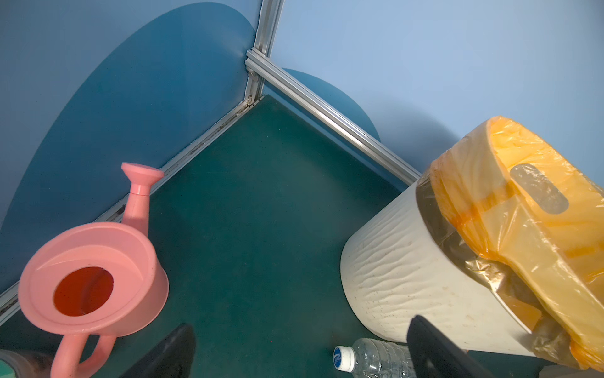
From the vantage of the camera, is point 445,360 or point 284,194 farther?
point 284,194

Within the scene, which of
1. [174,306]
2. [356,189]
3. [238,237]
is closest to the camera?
[174,306]

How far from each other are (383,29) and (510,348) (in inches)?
18.73

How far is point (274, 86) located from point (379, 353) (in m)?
0.572

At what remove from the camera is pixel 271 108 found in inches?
21.92

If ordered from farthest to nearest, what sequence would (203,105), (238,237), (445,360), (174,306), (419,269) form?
1. (203,105)
2. (238,237)
3. (174,306)
4. (419,269)
5. (445,360)

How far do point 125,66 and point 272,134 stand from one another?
302mm

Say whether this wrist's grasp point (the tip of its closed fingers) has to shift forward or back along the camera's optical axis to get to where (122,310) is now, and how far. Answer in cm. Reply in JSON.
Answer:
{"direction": "forward", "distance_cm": 9.2}

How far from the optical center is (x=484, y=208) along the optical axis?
0.622ft

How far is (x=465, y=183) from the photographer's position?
0.211 metres

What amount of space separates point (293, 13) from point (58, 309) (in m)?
0.546

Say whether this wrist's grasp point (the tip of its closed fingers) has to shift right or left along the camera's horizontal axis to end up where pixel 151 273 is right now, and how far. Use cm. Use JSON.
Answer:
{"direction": "left", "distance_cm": 14.1}

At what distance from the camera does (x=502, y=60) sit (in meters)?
0.356

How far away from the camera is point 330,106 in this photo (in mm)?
512

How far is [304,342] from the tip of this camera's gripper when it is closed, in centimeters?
29.0

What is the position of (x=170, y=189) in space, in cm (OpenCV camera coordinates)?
(-21.6, -2.9, 36.3)

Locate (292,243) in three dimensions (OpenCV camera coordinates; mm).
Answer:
(-10, 65, 409)

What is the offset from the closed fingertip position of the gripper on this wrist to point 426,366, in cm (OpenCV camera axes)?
(4.8, 0.3, -1.7)

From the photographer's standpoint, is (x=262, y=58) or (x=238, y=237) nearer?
(x=238, y=237)

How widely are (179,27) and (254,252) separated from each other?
1.060 ft

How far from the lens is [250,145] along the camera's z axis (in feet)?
1.553

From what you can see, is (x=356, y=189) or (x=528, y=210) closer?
(x=528, y=210)

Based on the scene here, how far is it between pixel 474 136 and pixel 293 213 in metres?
0.303

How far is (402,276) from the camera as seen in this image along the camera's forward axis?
0.278 metres

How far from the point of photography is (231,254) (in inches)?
14.03

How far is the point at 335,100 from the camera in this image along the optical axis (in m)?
0.514

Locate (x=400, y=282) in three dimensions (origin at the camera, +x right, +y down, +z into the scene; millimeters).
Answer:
(138, 92, 282)
